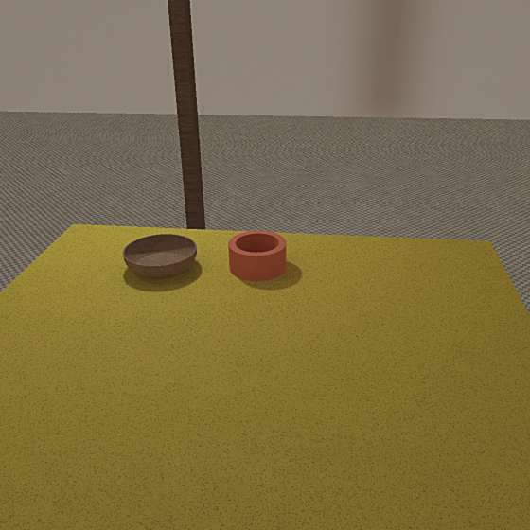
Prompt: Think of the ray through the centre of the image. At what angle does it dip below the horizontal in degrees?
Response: 28 degrees

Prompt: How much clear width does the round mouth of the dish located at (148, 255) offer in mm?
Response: 122 mm

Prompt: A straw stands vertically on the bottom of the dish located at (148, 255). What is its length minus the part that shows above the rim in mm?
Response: 30 mm

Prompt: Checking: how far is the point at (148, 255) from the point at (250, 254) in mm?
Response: 211 mm

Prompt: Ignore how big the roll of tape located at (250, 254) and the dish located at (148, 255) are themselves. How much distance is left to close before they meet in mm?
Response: 56 mm

